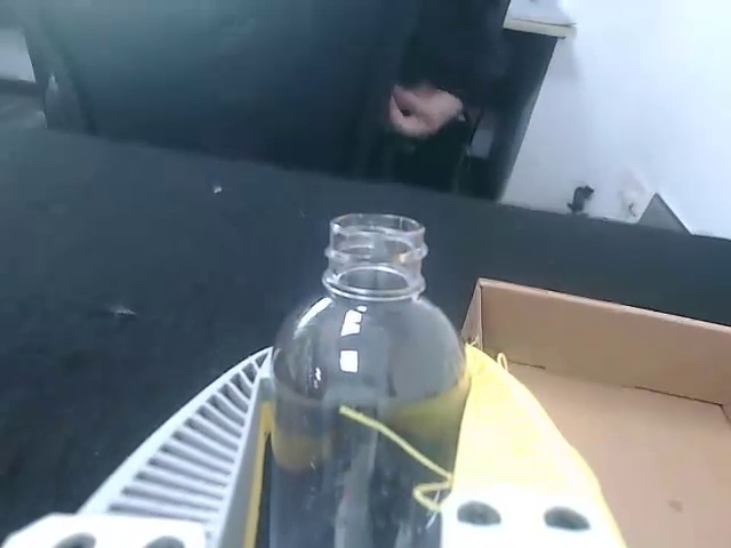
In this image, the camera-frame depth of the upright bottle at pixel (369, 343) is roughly 3.9 inches.
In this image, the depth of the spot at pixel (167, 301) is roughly 12.5 inches.
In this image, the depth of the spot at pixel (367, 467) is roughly 3.7 inches.
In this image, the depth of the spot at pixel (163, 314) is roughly 12.1 inches.
